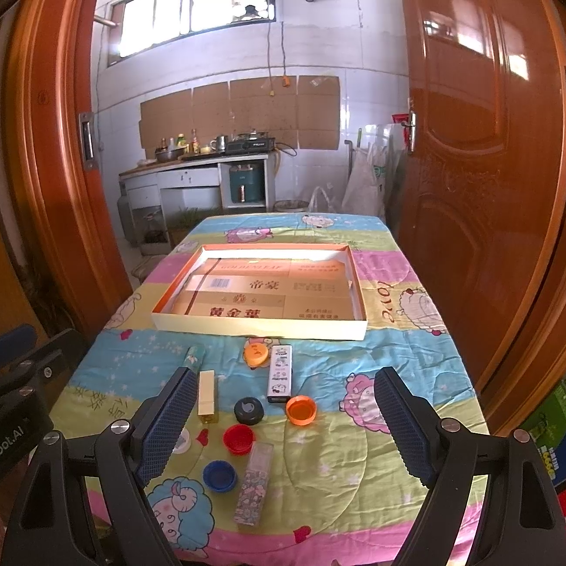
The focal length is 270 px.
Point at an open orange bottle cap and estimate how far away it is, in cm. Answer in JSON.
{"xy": [300, 409], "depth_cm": 26.0}
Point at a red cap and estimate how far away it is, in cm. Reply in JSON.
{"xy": [238, 439], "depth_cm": 23.2}
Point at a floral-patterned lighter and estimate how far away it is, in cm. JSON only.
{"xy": [254, 490], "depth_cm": 18.1}
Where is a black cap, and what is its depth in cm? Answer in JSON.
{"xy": [248, 410], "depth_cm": 25.1}
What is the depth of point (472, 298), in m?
0.617
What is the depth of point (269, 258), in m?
0.535
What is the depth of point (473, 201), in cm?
57.0
